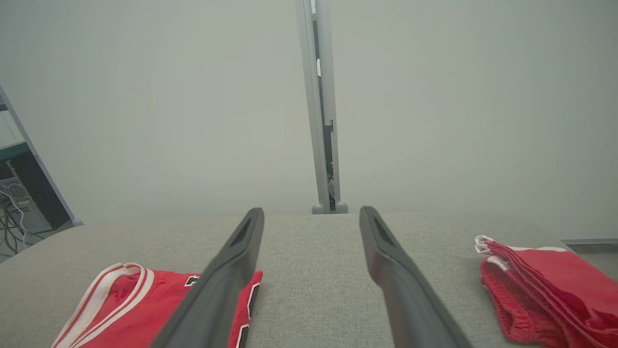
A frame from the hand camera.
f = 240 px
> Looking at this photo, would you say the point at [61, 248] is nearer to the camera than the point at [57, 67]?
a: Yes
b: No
a: Yes
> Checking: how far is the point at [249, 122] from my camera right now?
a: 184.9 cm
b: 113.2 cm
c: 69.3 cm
c: 69.3 cm
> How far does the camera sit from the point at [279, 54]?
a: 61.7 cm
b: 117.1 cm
a: 61.7 cm
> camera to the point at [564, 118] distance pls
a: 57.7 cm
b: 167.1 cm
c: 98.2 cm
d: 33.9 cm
a: 57.7 cm
